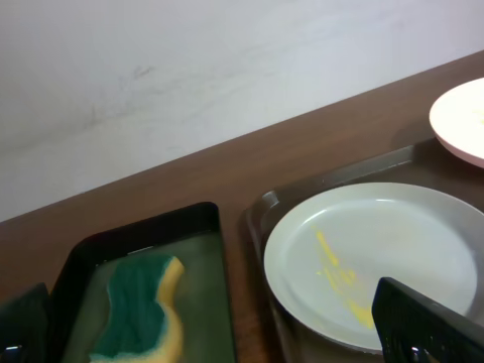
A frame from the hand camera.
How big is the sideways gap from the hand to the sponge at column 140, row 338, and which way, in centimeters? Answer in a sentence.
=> The left-right offset of the sponge at column 140, row 338 with respect to the end effector is 5.8 cm to the left.
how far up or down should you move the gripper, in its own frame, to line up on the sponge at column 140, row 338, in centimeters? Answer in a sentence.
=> For the arm to point straight at the sponge at column 140, row 338, its up/down shift in the gripper's own frame is 15.3 cm down.
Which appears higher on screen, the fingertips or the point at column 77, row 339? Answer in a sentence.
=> In the shot, the fingertips appear higher than the point at column 77, row 339.
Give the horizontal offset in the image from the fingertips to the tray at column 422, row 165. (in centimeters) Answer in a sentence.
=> I need to move sideways to line up with the tray at column 422, row 165, and the move is 24.2 cm to the right.
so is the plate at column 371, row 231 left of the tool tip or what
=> no
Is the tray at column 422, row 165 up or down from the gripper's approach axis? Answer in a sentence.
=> For pointing at the tray at column 422, row 165, the required vertical shift in gripper coordinates is down.
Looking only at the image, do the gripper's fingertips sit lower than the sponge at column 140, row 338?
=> No.
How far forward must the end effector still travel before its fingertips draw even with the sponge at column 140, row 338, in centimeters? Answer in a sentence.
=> Only counting the approach direction, the sponge at column 140, row 338 is forward of the fingertip plane by 10.7 cm.
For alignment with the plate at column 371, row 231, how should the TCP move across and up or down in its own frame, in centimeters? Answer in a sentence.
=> To center the plate at column 371, row 231 on the tool axis, the gripper moves 15.3 cm to the right and 11.1 cm down.
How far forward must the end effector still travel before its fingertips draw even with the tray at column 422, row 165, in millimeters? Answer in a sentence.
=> In the pointing direction, the distance still to close between the jaws and the tray at column 422, row 165 is 278 mm.
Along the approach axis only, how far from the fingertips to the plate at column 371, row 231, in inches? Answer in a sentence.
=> The along-axis distance from the fingertips to the plate at column 371, row 231 works out to 7.6 in.
